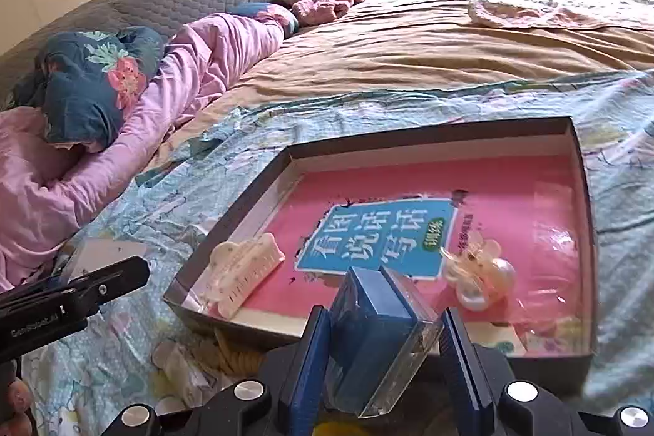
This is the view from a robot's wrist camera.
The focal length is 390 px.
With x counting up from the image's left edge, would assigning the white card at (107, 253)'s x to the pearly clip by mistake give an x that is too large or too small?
Too small.
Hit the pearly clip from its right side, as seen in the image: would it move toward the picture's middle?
Yes.
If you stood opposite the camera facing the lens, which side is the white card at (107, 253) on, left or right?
Right.
